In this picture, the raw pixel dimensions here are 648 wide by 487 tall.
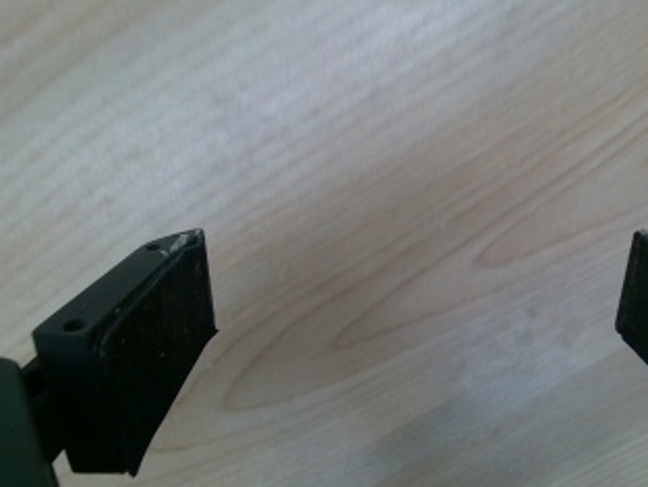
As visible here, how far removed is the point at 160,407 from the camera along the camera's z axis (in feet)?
0.26

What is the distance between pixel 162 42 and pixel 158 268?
0.08m

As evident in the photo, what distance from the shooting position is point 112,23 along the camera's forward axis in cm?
13.2

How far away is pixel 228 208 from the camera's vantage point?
0.446ft

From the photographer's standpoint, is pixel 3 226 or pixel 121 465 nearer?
pixel 121 465

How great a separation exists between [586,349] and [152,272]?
0.13m

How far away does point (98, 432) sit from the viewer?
0.07m

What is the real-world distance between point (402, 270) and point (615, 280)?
66 mm

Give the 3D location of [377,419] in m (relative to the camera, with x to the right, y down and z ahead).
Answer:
(0.017, 0.056, 0.141)

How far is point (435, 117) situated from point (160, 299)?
8.9 centimetres

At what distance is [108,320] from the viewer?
0.07 meters

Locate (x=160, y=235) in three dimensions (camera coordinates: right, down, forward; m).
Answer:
(-0.048, -0.002, 0.139)

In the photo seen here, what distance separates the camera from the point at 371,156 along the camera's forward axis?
0.13m

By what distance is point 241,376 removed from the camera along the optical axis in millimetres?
142

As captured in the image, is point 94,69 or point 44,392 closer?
point 44,392

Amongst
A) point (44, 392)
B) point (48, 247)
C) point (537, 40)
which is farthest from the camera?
point (48, 247)

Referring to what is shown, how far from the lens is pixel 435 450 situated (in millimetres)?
141

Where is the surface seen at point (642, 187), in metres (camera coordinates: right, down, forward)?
(0.095, -0.017, 0.125)

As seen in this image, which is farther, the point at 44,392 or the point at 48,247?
the point at 48,247

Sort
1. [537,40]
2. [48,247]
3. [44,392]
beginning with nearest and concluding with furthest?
[44,392]
[537,40]
[48,247]

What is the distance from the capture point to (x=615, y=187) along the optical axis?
0.13m

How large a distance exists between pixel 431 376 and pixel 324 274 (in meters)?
0.05

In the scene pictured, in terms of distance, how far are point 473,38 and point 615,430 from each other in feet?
0.42
